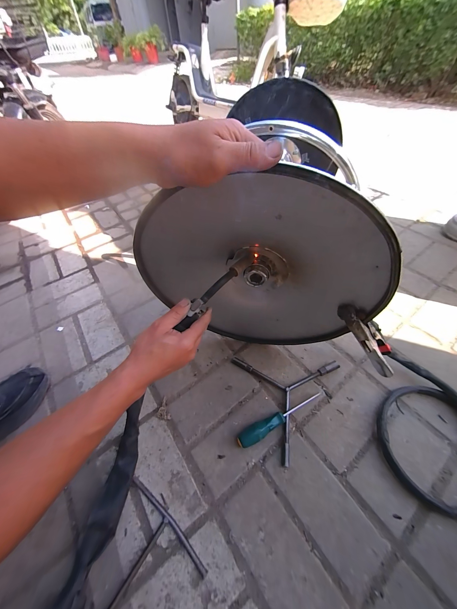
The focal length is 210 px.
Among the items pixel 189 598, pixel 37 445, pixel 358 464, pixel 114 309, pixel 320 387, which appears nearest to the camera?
pixel 37 445

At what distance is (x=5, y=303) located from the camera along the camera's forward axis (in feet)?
2.208

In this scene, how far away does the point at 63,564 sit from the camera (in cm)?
32.7

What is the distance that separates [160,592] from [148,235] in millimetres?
524

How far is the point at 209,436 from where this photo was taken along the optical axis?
1.387ft

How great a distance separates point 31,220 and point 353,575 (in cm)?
144.2

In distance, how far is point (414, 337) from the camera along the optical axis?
1.711ft

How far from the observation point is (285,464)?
0.378 meters

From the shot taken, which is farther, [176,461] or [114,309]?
[114,309]

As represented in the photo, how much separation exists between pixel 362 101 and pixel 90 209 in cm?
251.0

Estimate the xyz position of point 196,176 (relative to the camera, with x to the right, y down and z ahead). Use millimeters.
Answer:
(-29, -117, 195)

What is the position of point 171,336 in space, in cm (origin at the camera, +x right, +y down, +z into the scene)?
(-7.8, 4.4, 29.1)

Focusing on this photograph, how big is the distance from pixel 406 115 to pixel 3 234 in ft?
9.358

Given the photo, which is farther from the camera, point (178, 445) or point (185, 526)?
point (178, 445)

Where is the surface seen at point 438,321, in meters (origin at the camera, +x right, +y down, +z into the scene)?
(0.531, 0.043, 0.543)

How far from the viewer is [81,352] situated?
21.75 inches

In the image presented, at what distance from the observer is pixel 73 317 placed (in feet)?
2.046

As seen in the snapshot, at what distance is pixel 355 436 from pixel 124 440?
0.430 meters

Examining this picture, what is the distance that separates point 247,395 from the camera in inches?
18.28

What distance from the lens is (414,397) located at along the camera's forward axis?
1.434 ft

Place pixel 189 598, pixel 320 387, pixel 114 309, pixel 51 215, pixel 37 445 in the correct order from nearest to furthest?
1. pixel 37 445
2. pixel 189 598
3. pixel 320 387
4. pixel 114 309
5. pixel 51 215

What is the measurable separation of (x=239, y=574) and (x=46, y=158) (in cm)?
56.1

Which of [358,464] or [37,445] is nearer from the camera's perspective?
[37,445]
